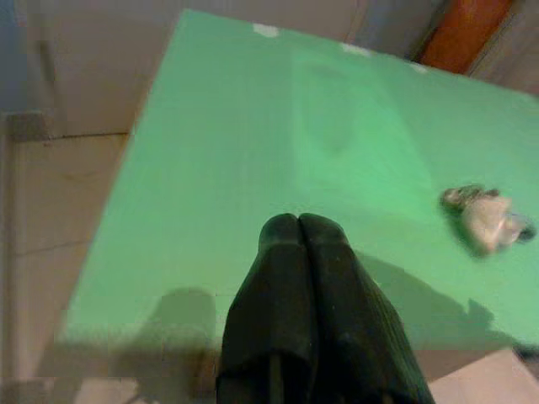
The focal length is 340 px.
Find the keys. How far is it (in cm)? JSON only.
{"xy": [486, 220], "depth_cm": 25.3}
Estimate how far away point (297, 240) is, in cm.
7.9
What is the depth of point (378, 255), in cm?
22.9
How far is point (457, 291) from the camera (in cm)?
22.7
